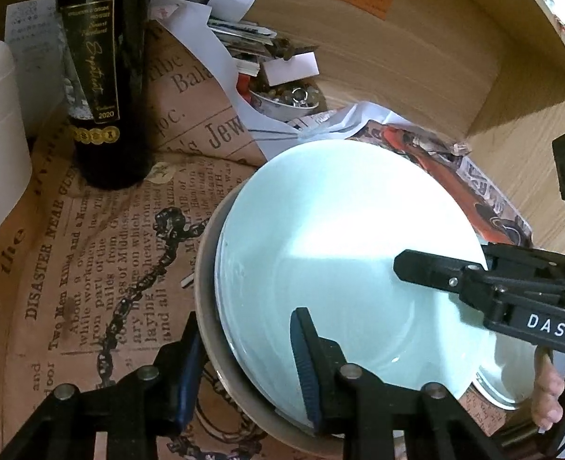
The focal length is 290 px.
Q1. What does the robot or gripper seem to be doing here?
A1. handling round dishes

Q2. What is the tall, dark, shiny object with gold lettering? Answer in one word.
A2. bottle

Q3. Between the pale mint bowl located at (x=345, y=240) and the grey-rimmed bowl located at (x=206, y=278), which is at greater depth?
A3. pale mint bowl

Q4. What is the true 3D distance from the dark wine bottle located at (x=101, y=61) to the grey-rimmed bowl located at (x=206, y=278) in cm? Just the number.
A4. 16

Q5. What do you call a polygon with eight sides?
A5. an octagon

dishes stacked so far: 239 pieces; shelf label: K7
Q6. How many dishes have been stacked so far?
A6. 239 pieces

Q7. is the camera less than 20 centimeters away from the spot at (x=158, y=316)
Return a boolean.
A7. True

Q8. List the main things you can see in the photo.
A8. pale round dishes, dark bottle, printed brown paper, small metal bowl, black gripper

